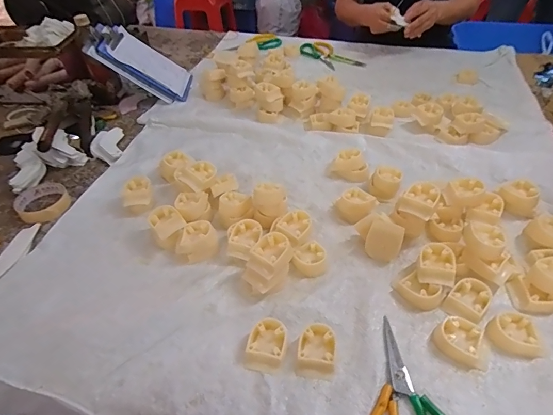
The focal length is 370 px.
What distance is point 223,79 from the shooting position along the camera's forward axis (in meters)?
0.965

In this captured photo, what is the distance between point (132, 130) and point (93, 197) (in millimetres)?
233

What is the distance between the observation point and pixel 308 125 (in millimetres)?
838

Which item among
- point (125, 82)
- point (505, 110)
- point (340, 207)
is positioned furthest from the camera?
point (125, 82)

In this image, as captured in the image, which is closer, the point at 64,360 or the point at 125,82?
the point at 64,360

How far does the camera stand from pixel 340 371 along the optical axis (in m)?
0.436

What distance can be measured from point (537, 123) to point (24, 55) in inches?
46.34

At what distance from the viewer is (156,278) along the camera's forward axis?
0.539 metres

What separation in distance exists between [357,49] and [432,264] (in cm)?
92.6

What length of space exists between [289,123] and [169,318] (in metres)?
0.534

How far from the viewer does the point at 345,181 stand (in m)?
0.711

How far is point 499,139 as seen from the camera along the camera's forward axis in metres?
0.804

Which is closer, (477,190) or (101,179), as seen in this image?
(477,190)

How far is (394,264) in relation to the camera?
552mm

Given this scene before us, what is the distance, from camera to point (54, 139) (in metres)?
0.736

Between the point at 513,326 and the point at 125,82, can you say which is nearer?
the point at 513,326

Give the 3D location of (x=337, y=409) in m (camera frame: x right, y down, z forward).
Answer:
(0.067, 0.221, 0.406)

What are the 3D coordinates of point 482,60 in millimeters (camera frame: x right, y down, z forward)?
(618, -443, 1115)

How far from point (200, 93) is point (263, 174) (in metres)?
0.364

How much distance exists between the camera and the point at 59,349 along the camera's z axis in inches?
18.01

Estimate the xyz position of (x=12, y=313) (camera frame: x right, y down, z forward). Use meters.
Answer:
(-0.356, 0.142, 0.499)

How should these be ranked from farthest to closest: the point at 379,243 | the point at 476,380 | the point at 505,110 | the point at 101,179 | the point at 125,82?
1. the point at 125,82
2. the point at 505,110
3. the point at 101,179
4. the point at 379,243
5. the point at 476,380

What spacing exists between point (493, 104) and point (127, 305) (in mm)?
938
